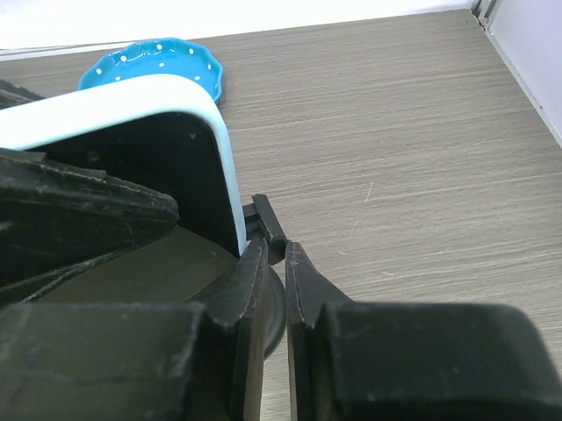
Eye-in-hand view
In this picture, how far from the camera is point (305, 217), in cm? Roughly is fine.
Close to 37cm.
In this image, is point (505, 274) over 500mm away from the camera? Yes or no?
no
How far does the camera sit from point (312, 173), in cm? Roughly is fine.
It's 40cm away.
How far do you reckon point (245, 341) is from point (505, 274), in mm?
Close to 348mm.
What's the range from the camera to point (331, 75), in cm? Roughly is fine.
It's roughly 48cm from the lens.
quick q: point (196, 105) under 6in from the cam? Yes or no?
yes
